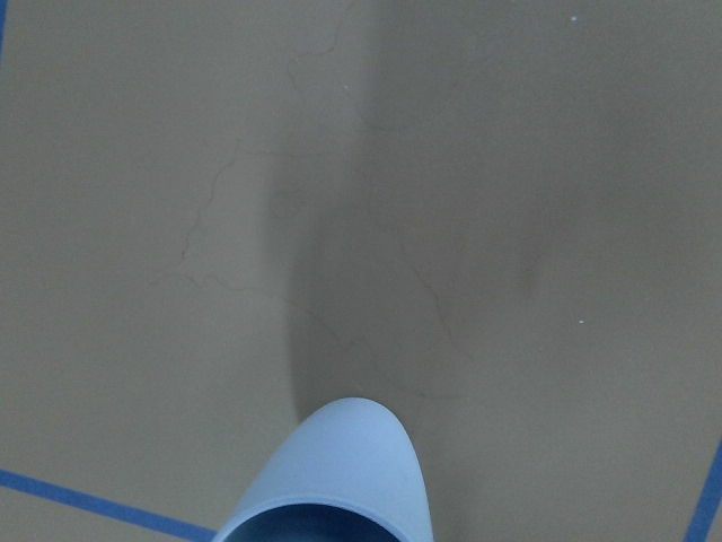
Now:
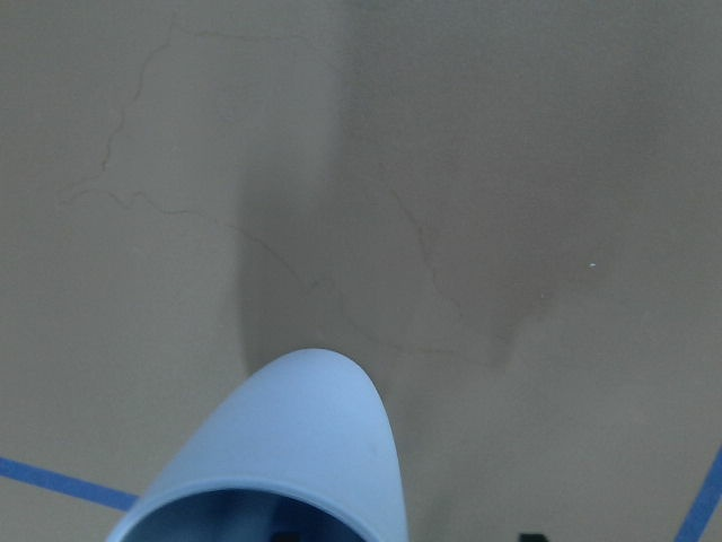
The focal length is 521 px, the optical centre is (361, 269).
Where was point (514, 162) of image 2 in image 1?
[508, 241]
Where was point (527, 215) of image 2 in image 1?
[521, 283]
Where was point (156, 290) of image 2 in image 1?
[223, 352]
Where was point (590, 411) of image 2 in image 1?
[586, 444]
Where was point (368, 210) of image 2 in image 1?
[393, 283]
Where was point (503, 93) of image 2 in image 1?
[496, 189]
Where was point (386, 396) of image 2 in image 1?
[413, 436]
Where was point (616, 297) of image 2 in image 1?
[600, 347]
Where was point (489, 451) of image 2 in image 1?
[502, 481]
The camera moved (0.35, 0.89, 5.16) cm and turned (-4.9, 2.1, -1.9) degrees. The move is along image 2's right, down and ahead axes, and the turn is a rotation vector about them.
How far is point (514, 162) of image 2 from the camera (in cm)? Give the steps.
In image 1: (508, 241)
Lens distortion: small
Without the rotation = (508, 241) rotated by (4.9, -2.1, 1.9) degrees = (490, 201)
Shift in y = 201 − 162 = 39 px
Pixels from centre = 201 − 269 = -68 px
Depth = (focal length × move down − pixels from centre × move ahead) / shift = (521 × 0.89 − (-68) × 5.16) / 39 = (463.69 − (-350.88)) / 39 = 814.57 / 39 = 20.9 cm
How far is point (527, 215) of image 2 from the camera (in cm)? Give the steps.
In image 1: (521, 283)
Lens distortion: small
Without the rotation = (521, 283) rotated by (4.9, -2.1, 1.9) degrees = (501, 243)
Shift in y = 243 − 215 = 28 px
Pixels from centre = 243 − 269 = -26 px
Depth = (focal length × move down − pixels from centre × move ahead) / shift = (521 × 0.89 − (-26) × 5.16) / 28 = (463.69 − (-134.16)) / 28 = 597.85 / 28 = 21.4 cm
